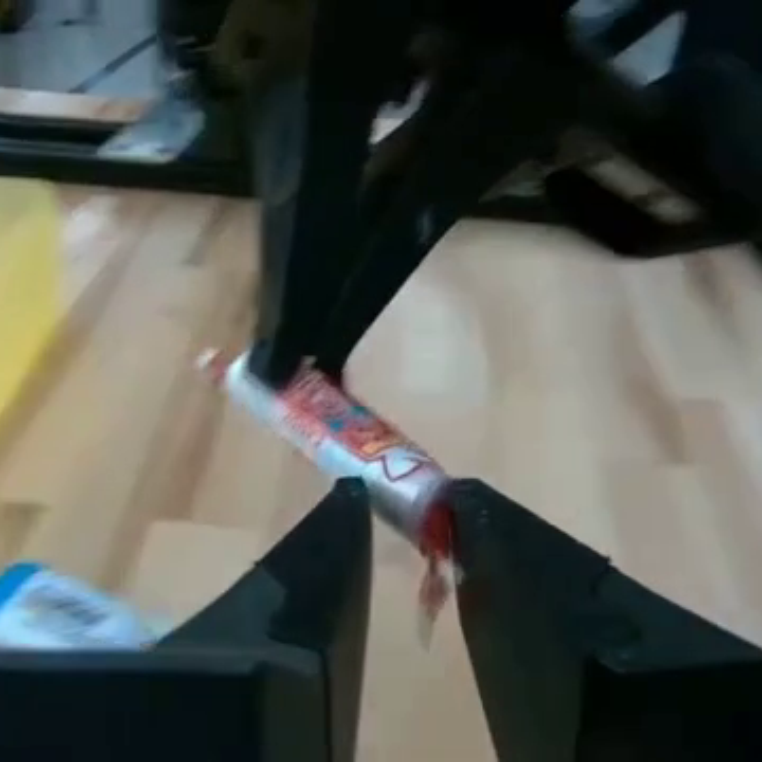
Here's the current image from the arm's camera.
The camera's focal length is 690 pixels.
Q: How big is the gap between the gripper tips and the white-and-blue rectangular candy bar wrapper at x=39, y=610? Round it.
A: I'd put it at 16 centimeters.
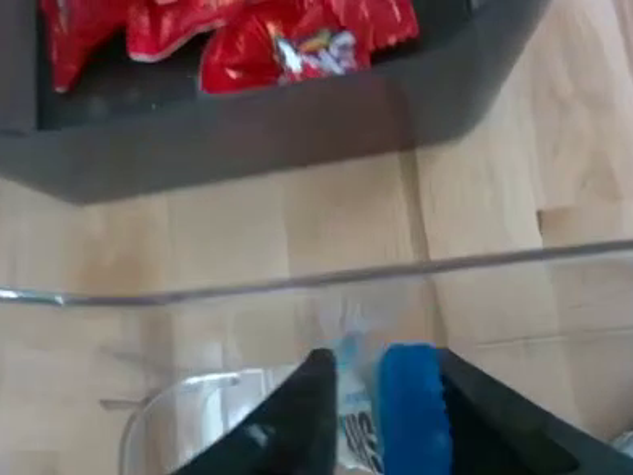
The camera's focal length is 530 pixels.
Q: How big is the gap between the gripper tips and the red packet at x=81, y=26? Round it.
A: I'd put it at 18 centimeters.
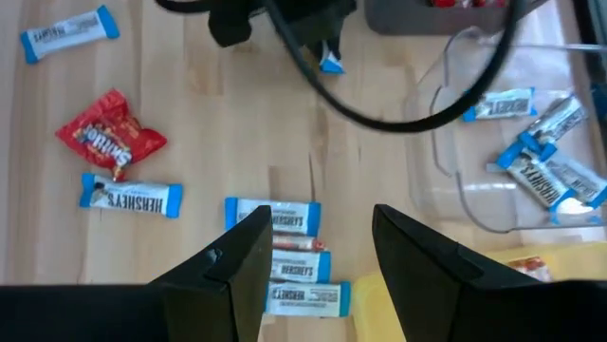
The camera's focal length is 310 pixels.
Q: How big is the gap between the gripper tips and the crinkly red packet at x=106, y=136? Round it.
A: I'd put it at 28 centimeters.
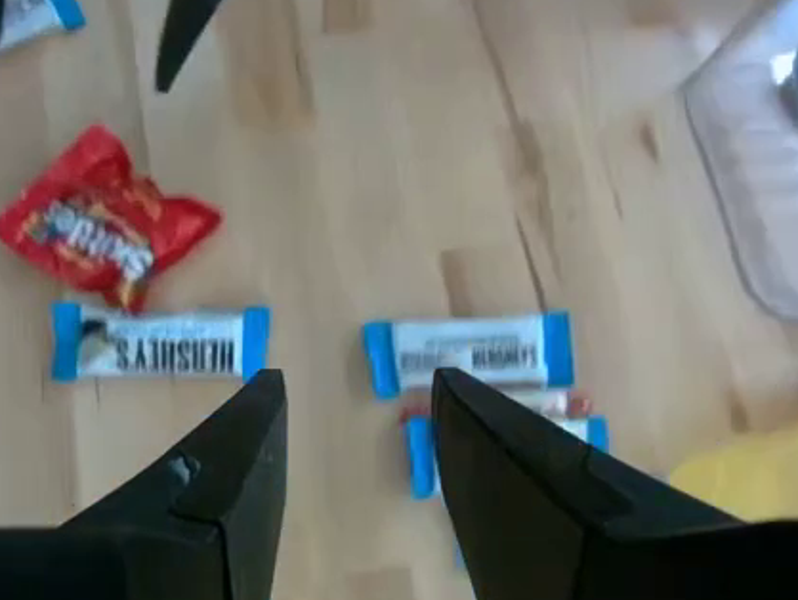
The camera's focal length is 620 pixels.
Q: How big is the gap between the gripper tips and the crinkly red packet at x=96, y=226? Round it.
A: I'd put it at 21 centimeters.
